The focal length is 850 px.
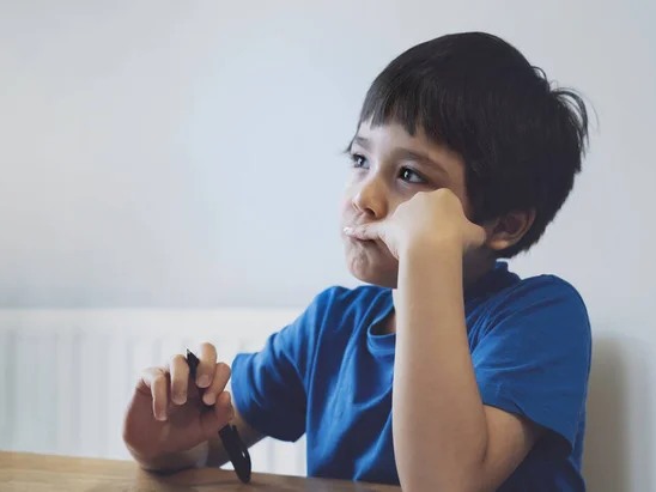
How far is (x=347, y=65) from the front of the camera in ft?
4.57

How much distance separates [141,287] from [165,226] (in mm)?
132

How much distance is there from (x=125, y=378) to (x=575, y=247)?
833 millimetres

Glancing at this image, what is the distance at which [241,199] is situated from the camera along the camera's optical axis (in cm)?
151

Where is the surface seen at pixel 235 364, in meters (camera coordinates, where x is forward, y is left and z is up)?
(1.07, 0.12, -0.15)

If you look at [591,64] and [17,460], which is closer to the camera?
[17,460]

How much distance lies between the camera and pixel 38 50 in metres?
1.72

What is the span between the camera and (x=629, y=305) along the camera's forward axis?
1.11 meters

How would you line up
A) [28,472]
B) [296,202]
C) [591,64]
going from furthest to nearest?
[296,202], [591,64], [28,472]

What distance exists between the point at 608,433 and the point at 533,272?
0.78 ft

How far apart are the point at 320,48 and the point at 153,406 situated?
31.6 inches

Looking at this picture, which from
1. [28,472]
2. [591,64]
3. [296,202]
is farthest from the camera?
[296,202]

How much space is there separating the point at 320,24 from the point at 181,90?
312 millimetres

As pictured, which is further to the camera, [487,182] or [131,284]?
[131,284]

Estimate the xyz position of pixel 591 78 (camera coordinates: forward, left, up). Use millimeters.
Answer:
(1147, -355, 226)

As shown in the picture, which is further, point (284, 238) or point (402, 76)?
point (284, 238)

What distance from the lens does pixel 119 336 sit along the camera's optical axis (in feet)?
5.03

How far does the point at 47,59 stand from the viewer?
5.62ft

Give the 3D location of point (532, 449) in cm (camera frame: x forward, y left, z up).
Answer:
(75, -18, -18)

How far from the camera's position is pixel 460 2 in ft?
4.18

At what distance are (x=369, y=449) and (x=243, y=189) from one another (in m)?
0.74

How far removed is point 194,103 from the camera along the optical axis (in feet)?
5.13

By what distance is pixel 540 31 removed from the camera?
47.1 inches
